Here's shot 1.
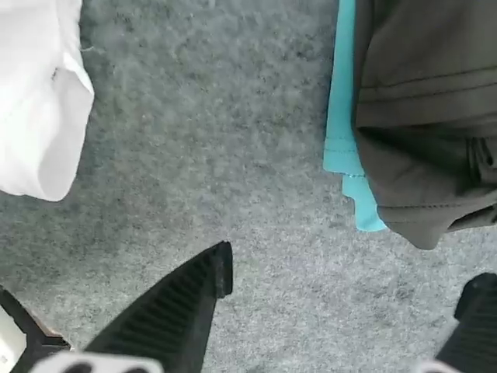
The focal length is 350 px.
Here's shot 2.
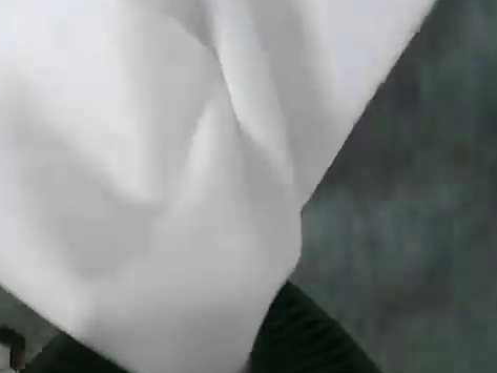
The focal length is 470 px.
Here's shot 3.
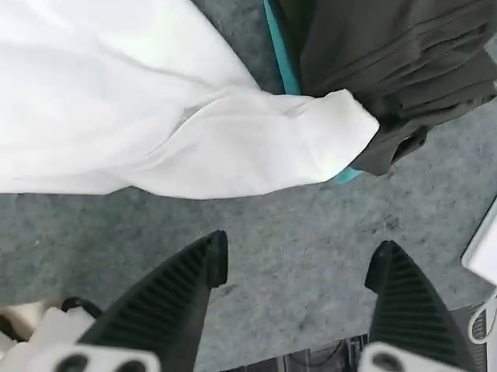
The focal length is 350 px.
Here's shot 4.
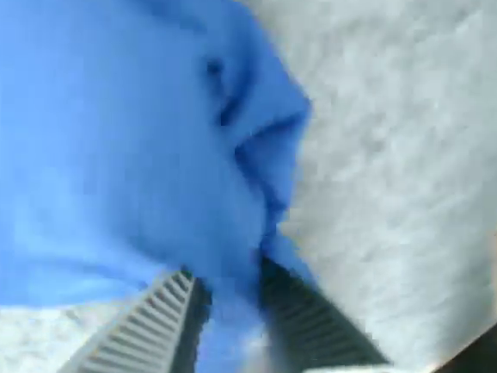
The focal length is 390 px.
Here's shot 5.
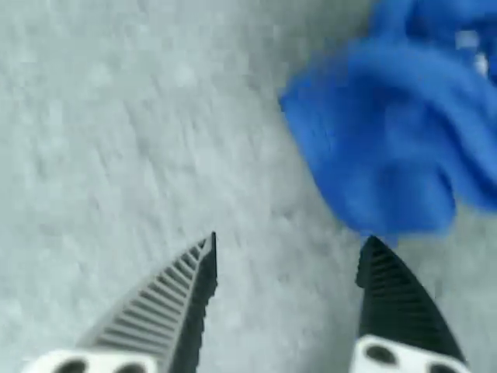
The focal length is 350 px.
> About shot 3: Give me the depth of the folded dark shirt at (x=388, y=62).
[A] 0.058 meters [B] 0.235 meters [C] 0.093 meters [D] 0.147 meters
B
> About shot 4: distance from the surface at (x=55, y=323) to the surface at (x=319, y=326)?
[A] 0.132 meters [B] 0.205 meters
B
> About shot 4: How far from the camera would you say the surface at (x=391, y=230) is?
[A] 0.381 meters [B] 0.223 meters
B
